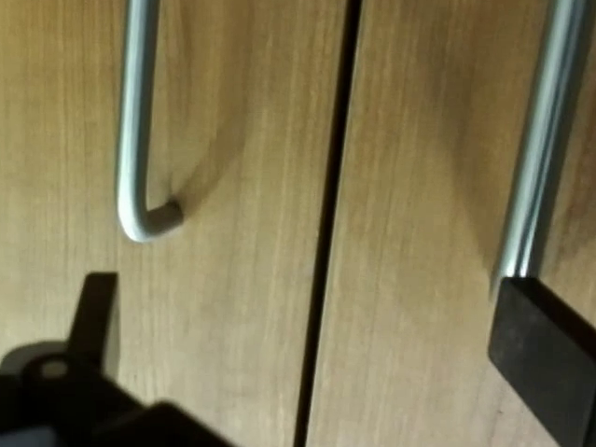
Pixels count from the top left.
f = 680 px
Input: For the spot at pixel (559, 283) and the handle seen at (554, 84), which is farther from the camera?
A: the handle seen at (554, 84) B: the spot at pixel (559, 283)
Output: B: the spot at pixel (559, 283)
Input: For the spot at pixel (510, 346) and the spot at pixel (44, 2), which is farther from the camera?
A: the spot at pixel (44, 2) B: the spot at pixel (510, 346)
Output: A: the spot at pixel (44, 2)
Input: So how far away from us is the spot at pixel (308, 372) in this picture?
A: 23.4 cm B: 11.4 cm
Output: A: 23.4 cm
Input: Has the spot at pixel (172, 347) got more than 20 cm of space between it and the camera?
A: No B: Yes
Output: B: Yes
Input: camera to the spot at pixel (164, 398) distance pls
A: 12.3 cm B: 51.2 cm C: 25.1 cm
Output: C: 25.1 cm
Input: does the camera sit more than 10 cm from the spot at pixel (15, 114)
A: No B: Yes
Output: B: Yes
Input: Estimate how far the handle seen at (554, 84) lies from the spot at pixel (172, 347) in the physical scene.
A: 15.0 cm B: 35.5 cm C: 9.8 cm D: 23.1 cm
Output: A: 15.0 cm
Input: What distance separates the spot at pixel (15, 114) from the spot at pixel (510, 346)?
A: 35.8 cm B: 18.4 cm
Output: B: 18.4 cm
